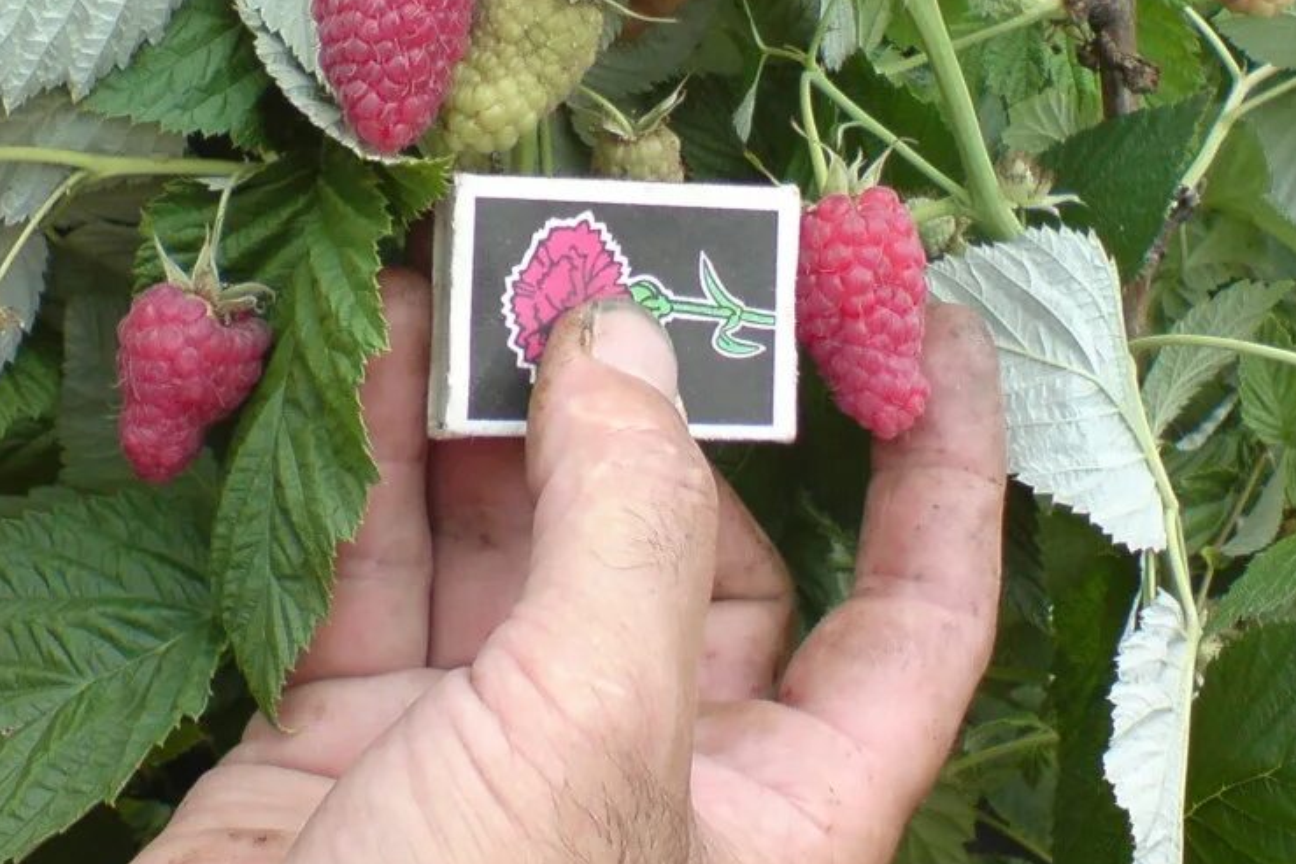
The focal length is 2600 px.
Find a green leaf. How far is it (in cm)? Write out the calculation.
Position in the image: (300, 407)
Endpoints: (269, 708), (327, 148)
Span in the image = √((327 - 269)² + (708 - 148)²) = 563 px
Real span ≈ 8.9 cm
Distance from the camera = focal length × real span / span in the image = 2600 × 8.9 / 563 = 41.1 cm
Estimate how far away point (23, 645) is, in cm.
43.5
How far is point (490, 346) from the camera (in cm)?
41.0
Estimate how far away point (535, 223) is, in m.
0.409
